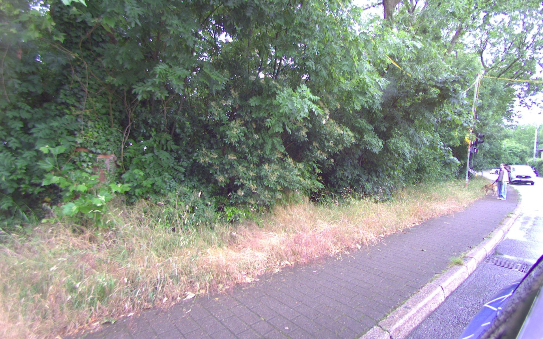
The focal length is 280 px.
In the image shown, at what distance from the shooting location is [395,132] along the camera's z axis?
24.9 ft

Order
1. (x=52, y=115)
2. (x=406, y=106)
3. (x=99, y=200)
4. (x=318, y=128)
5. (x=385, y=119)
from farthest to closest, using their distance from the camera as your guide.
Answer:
(x=385, y=119) > (x=406, y=106) > (x=318, y=128) > (x=52, y=115) > (x=99, y=200)

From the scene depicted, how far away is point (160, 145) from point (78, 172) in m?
1.20

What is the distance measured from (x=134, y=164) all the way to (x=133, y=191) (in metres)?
0.40

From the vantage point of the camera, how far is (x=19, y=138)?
3.39 metres

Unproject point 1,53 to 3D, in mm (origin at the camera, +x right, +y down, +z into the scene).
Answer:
(-2730, -1114, 2873)

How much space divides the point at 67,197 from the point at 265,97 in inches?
118

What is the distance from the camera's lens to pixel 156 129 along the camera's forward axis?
4504mm

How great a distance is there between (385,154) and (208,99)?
5.87 m

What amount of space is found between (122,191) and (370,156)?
7.28 m

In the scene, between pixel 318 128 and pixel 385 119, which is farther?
pixel 385 119

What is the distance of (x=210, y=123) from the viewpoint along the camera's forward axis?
4.92 m

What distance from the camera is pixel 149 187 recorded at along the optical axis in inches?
171

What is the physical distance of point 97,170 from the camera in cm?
392

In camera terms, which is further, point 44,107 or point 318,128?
point 318,128

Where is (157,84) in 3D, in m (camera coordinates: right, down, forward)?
(-1.38, -0.98, 3.50)

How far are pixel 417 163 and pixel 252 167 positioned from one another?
8637 millimetres

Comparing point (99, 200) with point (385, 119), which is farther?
point (385, 119)

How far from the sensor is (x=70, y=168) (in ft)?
12.5

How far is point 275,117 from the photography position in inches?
151

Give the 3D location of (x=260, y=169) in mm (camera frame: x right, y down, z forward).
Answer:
(-135, 59, 4934)

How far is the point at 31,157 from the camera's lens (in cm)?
336

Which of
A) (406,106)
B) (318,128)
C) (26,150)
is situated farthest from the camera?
(406,106)
